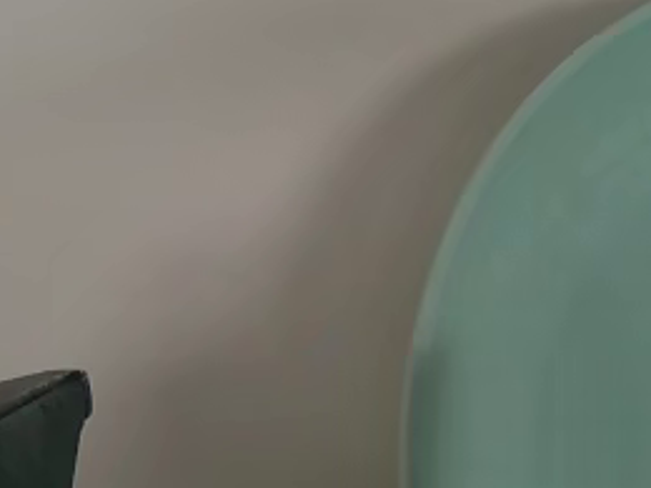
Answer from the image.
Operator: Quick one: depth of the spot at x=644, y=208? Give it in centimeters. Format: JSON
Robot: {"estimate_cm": 16.1}
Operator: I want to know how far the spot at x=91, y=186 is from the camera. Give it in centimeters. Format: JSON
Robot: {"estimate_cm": 15.2}
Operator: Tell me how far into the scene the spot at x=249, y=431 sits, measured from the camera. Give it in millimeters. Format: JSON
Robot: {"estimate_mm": 135}
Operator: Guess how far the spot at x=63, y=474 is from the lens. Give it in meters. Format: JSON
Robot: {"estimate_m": 0.094}
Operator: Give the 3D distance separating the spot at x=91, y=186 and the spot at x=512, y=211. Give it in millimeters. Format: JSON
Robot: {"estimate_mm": 64}
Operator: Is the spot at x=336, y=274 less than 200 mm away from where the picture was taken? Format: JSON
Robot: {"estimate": true}
